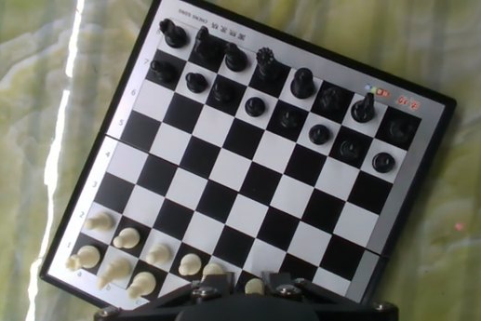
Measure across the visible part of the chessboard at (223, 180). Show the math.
True size ≈ 20.7 cm
Edges: (101, 129), (390, 250)
Size in the image = sqrt((390 - 101)^2 + (250 - 129)^2) = 313 px
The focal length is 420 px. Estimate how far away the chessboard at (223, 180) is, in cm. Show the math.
Depth = focal length * true size / size in the image = 420 * 20.7 / 313 = 27.8 cm
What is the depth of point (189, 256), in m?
0.274
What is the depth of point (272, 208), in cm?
27.5
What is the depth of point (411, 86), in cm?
26.9
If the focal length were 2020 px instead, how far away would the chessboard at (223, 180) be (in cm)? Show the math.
Depth = focal length * true size / size in the image = 2020 * 20.7 / 313 = 133.6 cm
